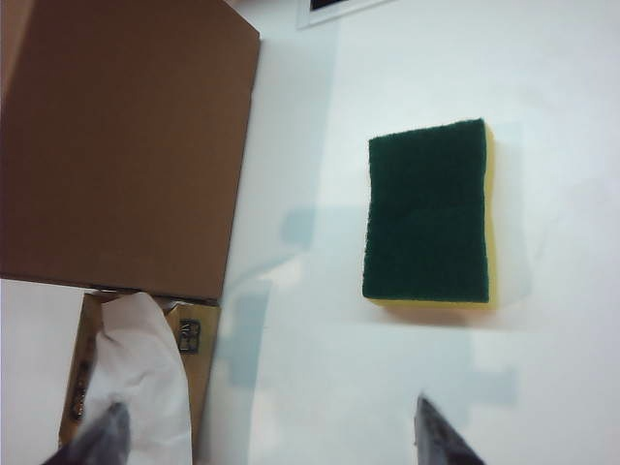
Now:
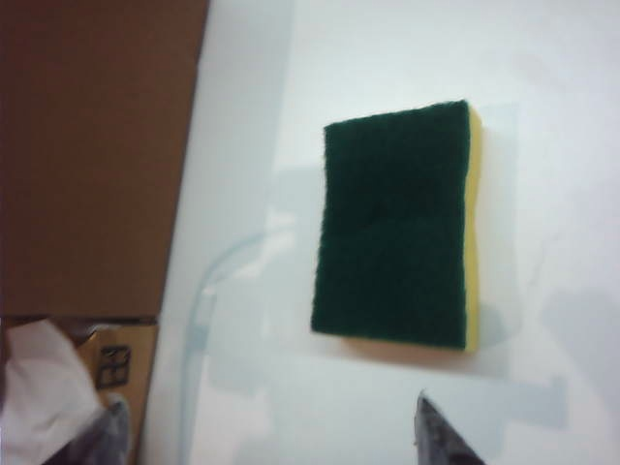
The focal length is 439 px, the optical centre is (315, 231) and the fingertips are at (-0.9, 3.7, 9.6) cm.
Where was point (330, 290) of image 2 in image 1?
[377, 264]
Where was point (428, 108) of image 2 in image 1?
[453, 125]
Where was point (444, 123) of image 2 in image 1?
[465, 135]
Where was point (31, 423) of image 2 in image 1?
[123, 379]
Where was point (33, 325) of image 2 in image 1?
[129, 296]
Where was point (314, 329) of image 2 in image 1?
[364, 295]
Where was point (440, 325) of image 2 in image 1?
[468, 287]
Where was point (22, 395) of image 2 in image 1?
[113, 357]
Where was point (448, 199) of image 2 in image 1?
[471, 191]
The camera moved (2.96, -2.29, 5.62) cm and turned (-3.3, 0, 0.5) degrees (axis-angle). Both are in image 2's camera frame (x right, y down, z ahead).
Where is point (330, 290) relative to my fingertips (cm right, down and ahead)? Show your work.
Same point in image 1: (377, 264)
Lens distortion: small
Corrected for the turn = (377, 264) rotated by (3.3, 0, -0.5) degrees = (377, 238)
Shift in y = 238 − 290 = -52 px
Pixels from centre = 238 − 231 = 7 px
Depth = (focal length × move down − pixels from centre × move ahead) / shift = (439 × (-2.29) − 7 × 5.62) / (-52) = (-1005.31 − 39.34) / (-52) = -1044.65 / (-52) = 20.1 cm
Right of the camera = (x − centre x) × depth / focal length = (330 − 315) × 20.1 / 439 = 0.7 cm
Down from the camera = (y − centre y) × depth / focal length = (290 − 231) × 20.1 / 439 = 2.7 cm
From the fingertips = (right, down, depth) − fingertips = (0.7, 2.7, 20.1) − (-0.9, 3.7, 9.6) = (1.6, -1.0, 10.5) cm
Is that point where the fingertips would close? no
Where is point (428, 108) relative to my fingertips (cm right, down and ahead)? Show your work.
Same point in image 1: (453, 125)
Lens distortion: small
Corrected for the turn = (453, 125) rotated by (3.3, 0, -0.5) degrees = (454, 97)
Shift in x = 454 − 428 = 26 px
Pixels from centre = 454 − 315 = 139 px
Depth = (focal length × move right − pixels from centre × move ahead) / shift = (439 × 2.96 − 139 × 5.62) / 26 = (1299.44 − 781.18) / 26 = 518.26 / 26 = 19.9 cm
Right of the camera = (x − centre x) × depth / focal length = (428 − 315) × 19.9 / 439 = 5.1 cm
Down from the camera = (y − centre y) × depth / focal length = (108 − 231) × 19.9 / 439 = -5.6 cm
From the fingertips = (right, down, depth) − fingertips = (5.1, -5.6, 19.9) − (-0.9, 3.7, 9.6) = (6.0, -9.3, 10.3) cm
Is that point where the fingertips would close? no
